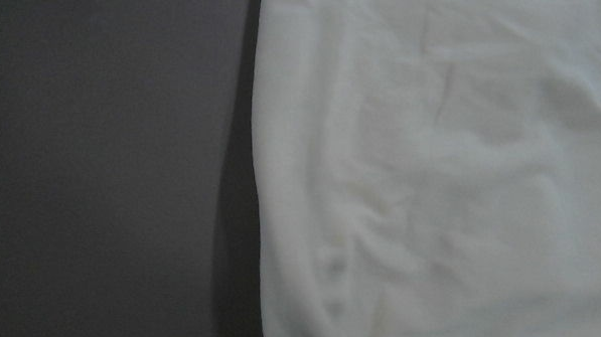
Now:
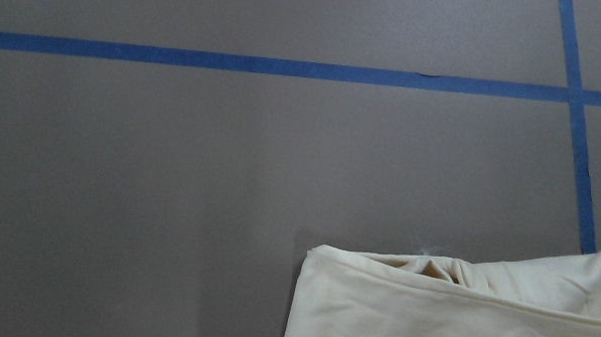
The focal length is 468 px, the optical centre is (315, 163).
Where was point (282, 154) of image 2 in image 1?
out of view
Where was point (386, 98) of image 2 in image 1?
out of view
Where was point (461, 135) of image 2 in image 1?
out of view
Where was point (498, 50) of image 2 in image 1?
out of view
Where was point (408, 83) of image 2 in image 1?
out of view
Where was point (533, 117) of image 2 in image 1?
out of view
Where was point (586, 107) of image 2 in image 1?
out of view
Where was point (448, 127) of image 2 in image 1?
out of view
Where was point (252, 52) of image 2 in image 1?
out of view
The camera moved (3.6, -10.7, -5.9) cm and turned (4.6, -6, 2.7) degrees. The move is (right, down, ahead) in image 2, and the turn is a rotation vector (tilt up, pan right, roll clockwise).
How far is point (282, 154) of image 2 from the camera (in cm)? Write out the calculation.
In image 1: out of view, so can't triangulate
Depth ≈ 26.3 cm
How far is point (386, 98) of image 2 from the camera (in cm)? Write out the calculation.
In image 1: out of view, so can't triangulate
Depth ≈ 28.0 cm
